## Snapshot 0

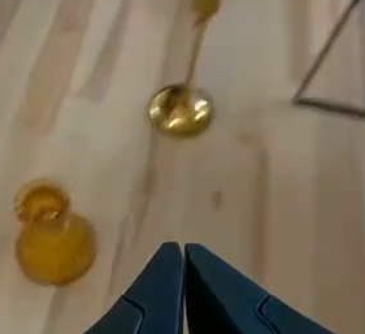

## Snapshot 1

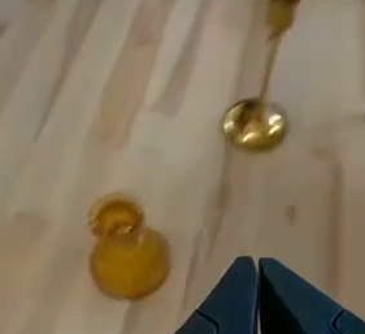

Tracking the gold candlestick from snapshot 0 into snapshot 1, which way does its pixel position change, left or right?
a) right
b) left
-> a) right
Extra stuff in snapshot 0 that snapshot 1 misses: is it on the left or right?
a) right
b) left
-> a) right
